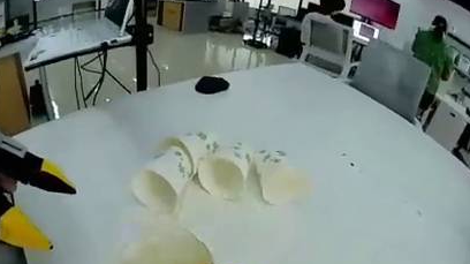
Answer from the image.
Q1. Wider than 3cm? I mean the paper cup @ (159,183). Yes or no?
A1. yes

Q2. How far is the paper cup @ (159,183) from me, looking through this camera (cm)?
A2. 31

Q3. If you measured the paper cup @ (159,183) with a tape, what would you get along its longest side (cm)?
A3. 9

